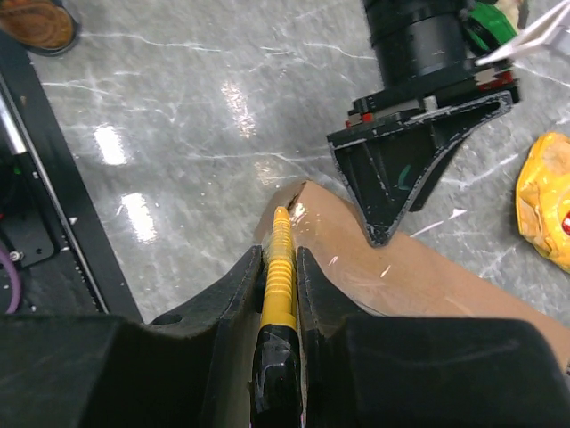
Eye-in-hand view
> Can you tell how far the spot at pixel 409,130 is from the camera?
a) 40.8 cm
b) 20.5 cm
b) 20.5 cm
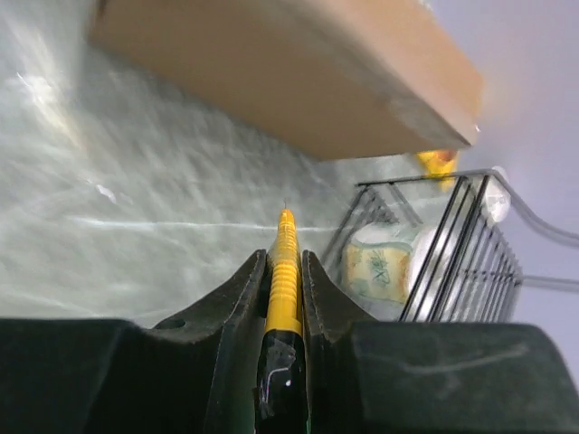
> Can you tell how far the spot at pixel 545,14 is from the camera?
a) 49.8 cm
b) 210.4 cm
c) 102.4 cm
a) 49.8 cm
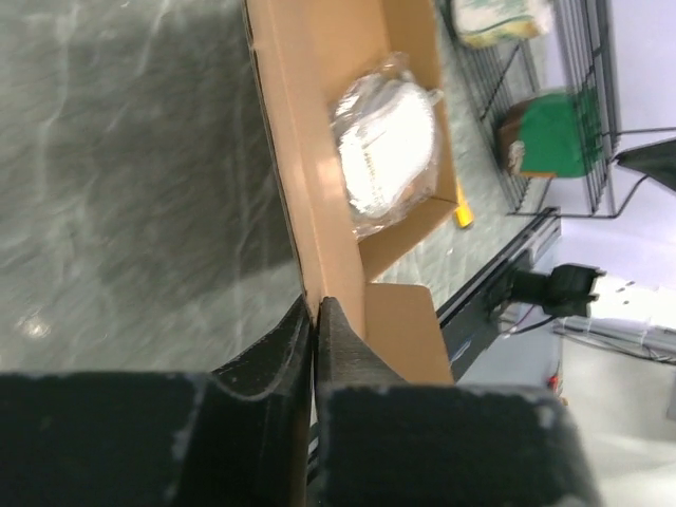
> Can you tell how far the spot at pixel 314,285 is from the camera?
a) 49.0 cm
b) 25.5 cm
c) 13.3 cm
c) 13.3 cm
